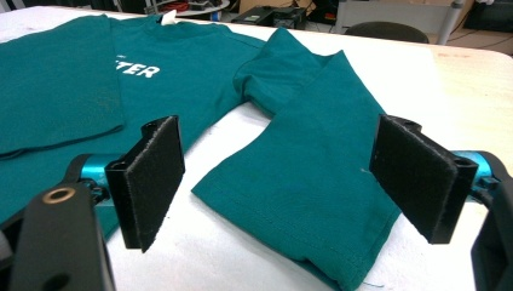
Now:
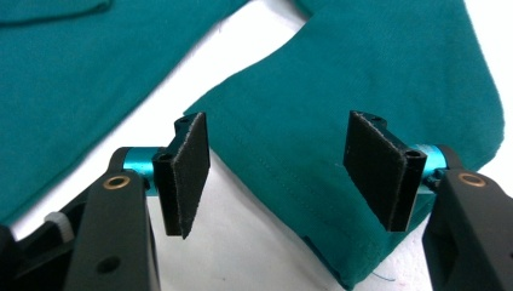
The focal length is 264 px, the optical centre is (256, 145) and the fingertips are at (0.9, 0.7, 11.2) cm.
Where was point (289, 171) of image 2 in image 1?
[282, 218]
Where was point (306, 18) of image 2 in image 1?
[271, 117]
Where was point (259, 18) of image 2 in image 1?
[237, 123]
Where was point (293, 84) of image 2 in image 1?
[271, 159]
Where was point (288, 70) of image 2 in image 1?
[265, 152]
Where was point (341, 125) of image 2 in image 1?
[313, 181]
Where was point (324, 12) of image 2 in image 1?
[283, 111]
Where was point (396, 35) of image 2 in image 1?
[335, 119]
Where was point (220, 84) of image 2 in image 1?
[217, 166]
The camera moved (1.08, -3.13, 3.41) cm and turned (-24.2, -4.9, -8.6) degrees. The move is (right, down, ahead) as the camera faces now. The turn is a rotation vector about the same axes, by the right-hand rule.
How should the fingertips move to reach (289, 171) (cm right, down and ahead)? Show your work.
In image 1: (282, 218)
Lens distortion: small
With the camera's turn undone = (282, 218) rotated by (24.2, 4.9, 8.6) degrees = (302, 110)
Disparity in y = 110 - 171 = -61 px
Pixels from centre = 110 - 145 = -35 px
Depth = (focal length · move down - pixels from centre · move ahead) / disparity = (264 · (-3.13) - (-35) · 3.41) / (-61) = (-826.32 - (-119.35)) / (-61) = -706.97 / (-61) = 11.6 cm
Right of the camera = (x - centre x) · depth / focal length = (289 - 256) · 11.6 / 264 = 1.4 cm
Down from the camera = (y - centre y) · depth / focal length = (171 - 145) · 11.6 / 264 = 1.1 cm
From the fingertips = (right, down, depth) - fingertips = (1.4, 1.1, 11.6) - (0.9, 0.7, 11.2) = (0.5, 0.4, 0.4) cm
Would the fingertips close on that exact spot? yes
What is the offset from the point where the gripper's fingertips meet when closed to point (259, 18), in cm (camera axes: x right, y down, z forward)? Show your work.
In image 1: (237, 123)
Lens distortion: small
With the camera's turn undone = (237, 123) rotated by (24.2, 4.9, 8.6) degrees = (272, -2)
Disparity in y = -2 - 18 = -20 px
Pixels from centre = -2 - 145 = -147 px
Depth = (focal length · move down - pixels from centre · move ahead) / disparity = (264 · (-3.13) - (-147) · 3.41) / (-20) = (-826.32 - (-501.27)) / (-20) = -325.05 / (-20) = 16.3 cm
Right of the camera = (x - centre x) · depth / focal length = (259 - 256) · 16.3 / 264 = 0.2 cm
Down from the camera = (y - centre y) · depth / focal length = (18 - 145) · 16.3 / 264 = -7.8 cm
From the fingertips = (right, down, depth) - fingertips = (0.2, -7.8, 16.3) - (0.9, 0.7, 11.2) = (-0.7, -8.5, 5.1) cm
Would the fingertips close on that exact spot? no
